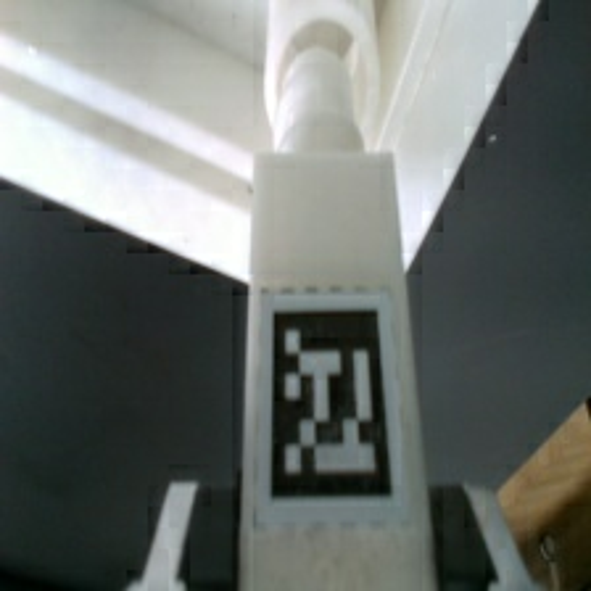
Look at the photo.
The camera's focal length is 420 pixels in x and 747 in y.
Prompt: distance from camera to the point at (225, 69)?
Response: Roughly 14.5 centimeters

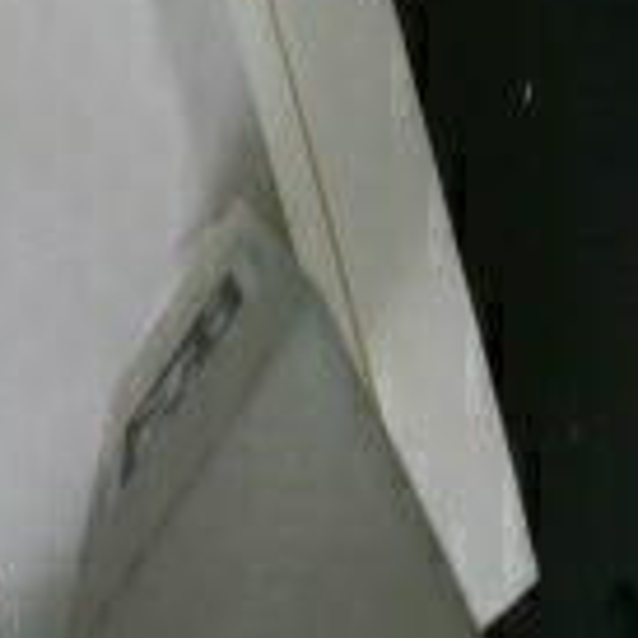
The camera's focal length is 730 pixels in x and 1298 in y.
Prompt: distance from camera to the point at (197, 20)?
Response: Roughly 16.3 centimeters

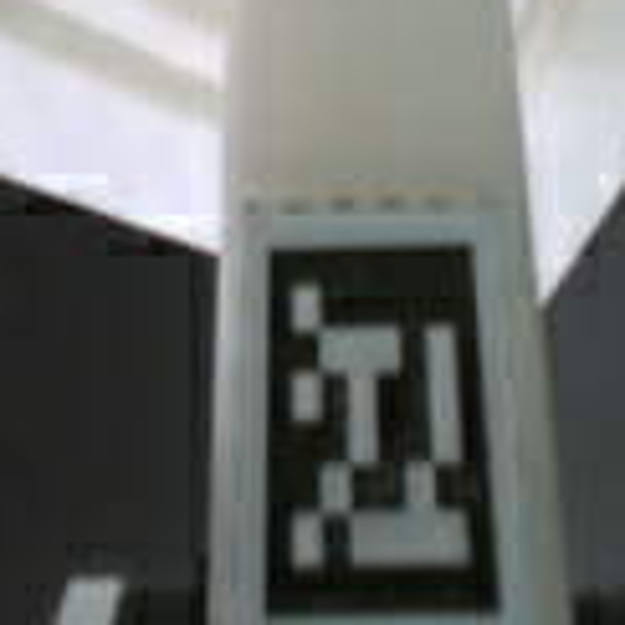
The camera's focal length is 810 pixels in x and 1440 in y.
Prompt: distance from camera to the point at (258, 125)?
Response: Roughly 7.7 centimeters

